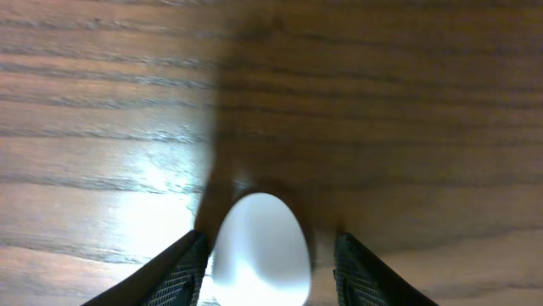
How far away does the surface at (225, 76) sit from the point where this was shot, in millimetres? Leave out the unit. 79
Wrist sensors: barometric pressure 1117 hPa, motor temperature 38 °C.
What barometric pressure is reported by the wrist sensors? 1117 hPa
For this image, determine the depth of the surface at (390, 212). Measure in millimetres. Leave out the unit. 92
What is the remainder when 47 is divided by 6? The remainder is 5
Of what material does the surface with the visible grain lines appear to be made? The surface appears to be made of wood.
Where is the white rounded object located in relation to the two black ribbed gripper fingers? The white rounded object is between the two gripper fingers.
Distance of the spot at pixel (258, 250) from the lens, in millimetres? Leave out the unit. 90
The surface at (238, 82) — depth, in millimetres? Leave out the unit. 80
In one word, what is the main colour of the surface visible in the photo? Brown
